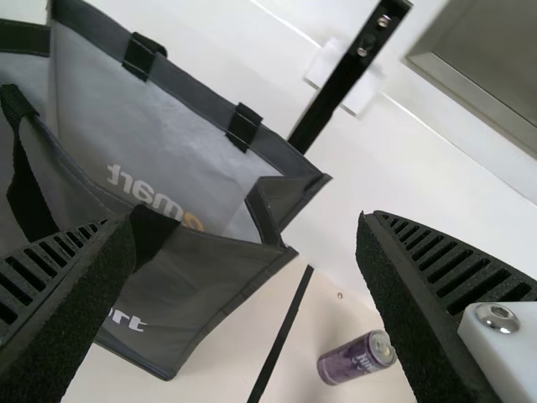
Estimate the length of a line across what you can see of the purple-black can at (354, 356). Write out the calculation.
True span ≈ 5.5 cm
Edge pixels: (349, 342), (361, 375)
Span in the image = √((361 - 349)² + (375 - 342)²) = 35 px
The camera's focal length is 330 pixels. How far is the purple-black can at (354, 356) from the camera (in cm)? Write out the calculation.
Distance = focal length · true span / span in the image = 330 · 5.5 / 35 = 51.9 cm
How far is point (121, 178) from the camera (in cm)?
41.9
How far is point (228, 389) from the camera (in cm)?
52.5
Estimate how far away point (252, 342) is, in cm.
59.0
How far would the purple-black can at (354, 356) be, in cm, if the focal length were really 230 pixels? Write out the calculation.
Distance = focal length · true span / span in the image = 230 · 5.5 / 35 = 36.1 cm
